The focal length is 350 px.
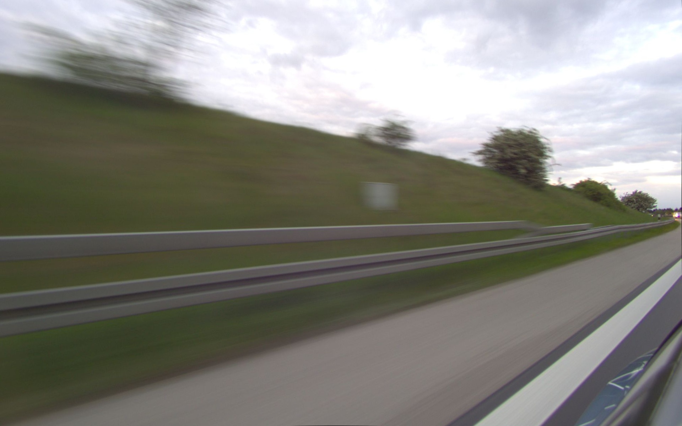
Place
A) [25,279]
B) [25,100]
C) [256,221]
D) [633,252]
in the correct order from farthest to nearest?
[633,252] → [25,100] → [256,221] → [25,279]

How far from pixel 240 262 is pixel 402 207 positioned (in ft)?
26.6

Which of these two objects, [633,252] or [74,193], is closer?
[74,193]

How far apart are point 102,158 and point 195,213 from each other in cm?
288

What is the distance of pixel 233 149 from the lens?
12.7 meters

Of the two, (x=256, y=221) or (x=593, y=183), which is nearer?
(x=256, y=221)

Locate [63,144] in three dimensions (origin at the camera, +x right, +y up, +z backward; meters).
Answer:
(-6.69, 1.52, -8.62)

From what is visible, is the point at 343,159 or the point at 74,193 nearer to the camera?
the point at 74,193

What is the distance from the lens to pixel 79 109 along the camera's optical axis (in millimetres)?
10800

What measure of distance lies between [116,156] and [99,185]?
1818mm

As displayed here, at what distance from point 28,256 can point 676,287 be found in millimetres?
10112

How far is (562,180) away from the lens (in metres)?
44.1

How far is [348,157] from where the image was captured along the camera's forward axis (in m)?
17.6

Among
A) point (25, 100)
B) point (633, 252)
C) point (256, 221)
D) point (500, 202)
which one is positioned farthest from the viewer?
point (500, 202)

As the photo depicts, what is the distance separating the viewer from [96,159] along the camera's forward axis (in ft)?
28.2

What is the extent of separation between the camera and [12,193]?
6.30 metres

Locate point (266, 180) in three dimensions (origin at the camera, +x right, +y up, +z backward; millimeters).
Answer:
(-2207, 879, -11205)

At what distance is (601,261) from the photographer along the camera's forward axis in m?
10.4

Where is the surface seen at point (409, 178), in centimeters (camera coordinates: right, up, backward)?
(379, 154, -1832)

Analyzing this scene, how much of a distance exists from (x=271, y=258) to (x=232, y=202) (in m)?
2.39

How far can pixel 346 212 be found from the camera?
1111cm

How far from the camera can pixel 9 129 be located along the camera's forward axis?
8.18 meters

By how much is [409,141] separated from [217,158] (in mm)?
16469
